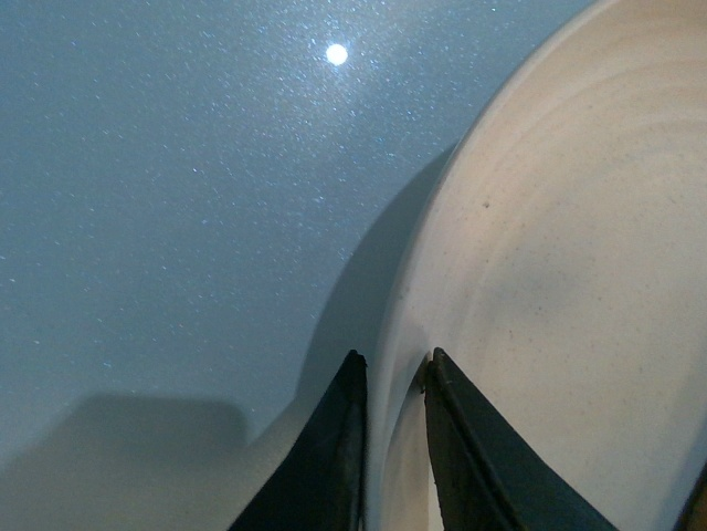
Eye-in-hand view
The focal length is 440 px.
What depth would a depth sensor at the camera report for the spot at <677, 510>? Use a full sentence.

The camera sees the spot at <677, 510> at a depth of 127 mm.

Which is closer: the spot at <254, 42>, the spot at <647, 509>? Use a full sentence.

Out of the spot at <254, 42> and the spot at <647, 509>, closest to the camera is the spot at <254, 42>.

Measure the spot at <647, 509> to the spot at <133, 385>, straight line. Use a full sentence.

The distance from the spot at <647, 509> to the spot at <133, 385> is 142 mm.

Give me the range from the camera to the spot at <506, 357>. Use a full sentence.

The depth of the spot at <506, 357> is 108 mm.

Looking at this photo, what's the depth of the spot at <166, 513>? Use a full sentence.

The distance from the camera to the spot at <166, 513> is 100 mm.

